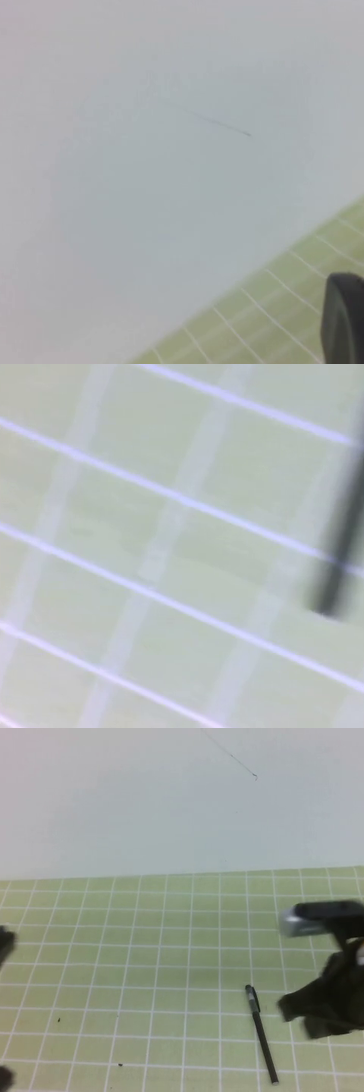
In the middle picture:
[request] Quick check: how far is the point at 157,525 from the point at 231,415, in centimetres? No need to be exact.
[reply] 5 cm
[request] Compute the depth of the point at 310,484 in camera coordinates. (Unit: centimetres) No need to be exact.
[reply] 21 cm
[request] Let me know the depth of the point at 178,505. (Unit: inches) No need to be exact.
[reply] 9 in
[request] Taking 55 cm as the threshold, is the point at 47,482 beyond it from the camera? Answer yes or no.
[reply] no
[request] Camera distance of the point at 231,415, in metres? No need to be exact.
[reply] 0.21 m
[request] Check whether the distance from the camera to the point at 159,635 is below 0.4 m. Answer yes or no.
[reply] yes
